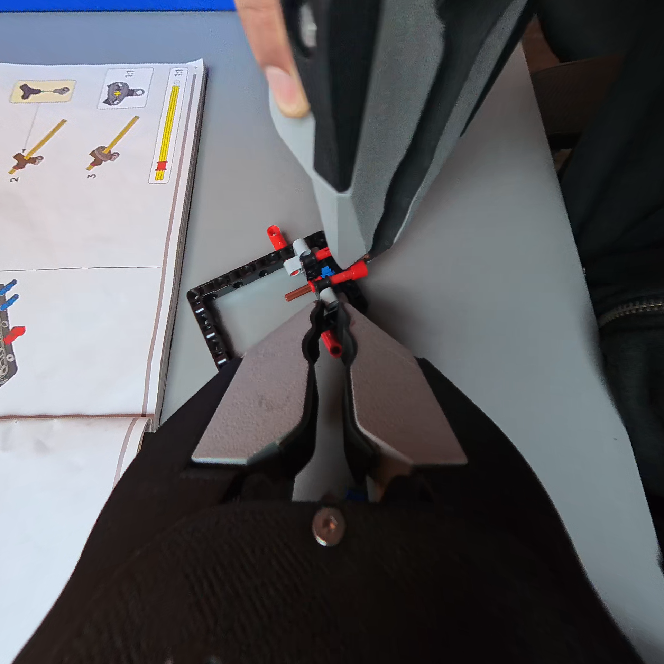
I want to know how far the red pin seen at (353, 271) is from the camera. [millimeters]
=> 143 millimeters
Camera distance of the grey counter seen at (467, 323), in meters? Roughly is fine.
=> 0.16 meters
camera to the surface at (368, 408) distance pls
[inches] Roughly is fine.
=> 3 inches
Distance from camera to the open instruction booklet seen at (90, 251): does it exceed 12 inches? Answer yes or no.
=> no
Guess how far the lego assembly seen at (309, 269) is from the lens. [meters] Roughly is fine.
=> 0.15 meters
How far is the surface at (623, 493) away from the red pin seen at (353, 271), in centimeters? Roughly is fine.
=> 17 centimeters
